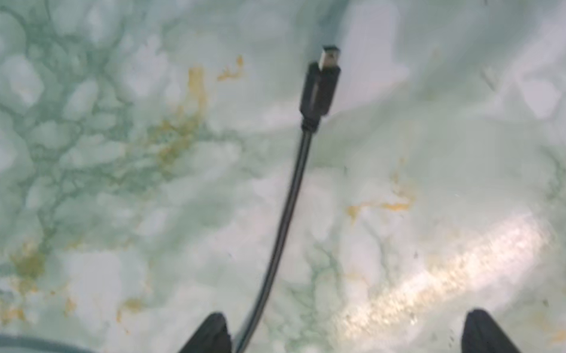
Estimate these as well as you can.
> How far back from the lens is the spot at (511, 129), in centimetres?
13.2 cm.
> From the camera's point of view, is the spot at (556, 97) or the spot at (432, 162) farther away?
The spot at (432, 162).
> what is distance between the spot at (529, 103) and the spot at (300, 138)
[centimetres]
8.3 cm.
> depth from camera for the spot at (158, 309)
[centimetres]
21.8 cm.
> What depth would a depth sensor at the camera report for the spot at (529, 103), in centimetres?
12.7 cm.
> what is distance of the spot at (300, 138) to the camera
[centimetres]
15.7 cm.
